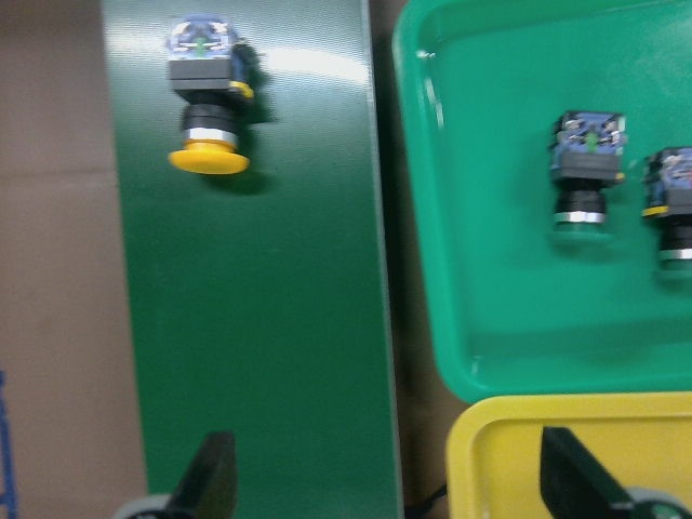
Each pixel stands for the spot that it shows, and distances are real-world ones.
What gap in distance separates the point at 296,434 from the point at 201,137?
6.62 inches

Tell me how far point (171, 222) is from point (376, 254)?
0.117 m

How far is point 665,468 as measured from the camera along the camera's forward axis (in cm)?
31.5

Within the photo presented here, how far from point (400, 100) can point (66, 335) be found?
296mm

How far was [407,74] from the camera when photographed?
29.8 cm

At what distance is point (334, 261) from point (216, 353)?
85mm

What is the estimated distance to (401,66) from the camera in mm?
299

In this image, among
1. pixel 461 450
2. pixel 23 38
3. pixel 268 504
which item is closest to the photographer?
pixel 268 504

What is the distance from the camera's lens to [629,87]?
0.306 meters

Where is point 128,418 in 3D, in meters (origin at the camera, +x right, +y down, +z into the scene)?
(-0.166, 0.121, 0.369)

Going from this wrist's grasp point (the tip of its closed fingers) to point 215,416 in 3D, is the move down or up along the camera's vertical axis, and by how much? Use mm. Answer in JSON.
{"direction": "down", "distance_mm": 31}

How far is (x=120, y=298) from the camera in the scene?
0.365 meters

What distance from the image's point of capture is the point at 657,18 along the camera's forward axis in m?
0.302

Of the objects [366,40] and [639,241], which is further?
[639,241]

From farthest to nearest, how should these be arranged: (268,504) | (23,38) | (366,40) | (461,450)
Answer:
(23,38) > (461,450) > (268,504) > (366,40)

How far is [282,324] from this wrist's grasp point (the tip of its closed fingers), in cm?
12.8

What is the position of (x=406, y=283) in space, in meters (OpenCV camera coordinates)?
(0.036, 0.019, 0.333)

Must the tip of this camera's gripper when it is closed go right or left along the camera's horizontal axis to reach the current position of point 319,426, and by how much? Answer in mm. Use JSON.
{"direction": "left", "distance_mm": 29}

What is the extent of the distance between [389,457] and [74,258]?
0.268m

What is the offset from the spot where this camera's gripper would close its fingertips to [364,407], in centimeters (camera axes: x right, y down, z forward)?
(-0.4, 2.2, 11.2)

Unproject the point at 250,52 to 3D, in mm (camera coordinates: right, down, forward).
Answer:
(-55, -110, 269)

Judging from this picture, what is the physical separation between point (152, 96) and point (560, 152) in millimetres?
234

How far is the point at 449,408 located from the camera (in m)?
0.334

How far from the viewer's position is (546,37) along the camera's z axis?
12.28 inches

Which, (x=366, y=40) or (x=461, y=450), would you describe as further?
(x=461, y=450)

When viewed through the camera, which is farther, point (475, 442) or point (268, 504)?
point (475, 442)

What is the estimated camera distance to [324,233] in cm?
26.9
